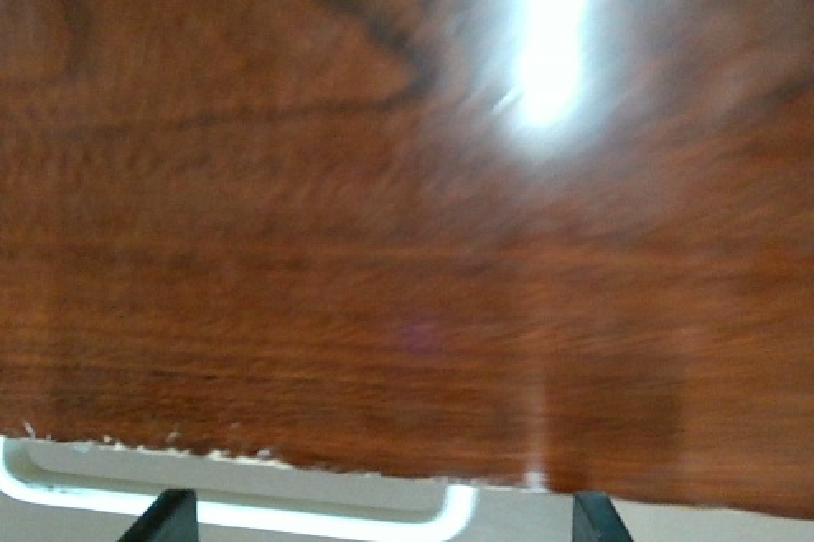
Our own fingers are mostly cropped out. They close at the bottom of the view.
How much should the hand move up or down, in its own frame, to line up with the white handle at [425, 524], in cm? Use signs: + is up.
-2.7
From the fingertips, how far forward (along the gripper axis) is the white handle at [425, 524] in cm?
5.7
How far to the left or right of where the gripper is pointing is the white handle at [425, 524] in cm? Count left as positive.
-1.0
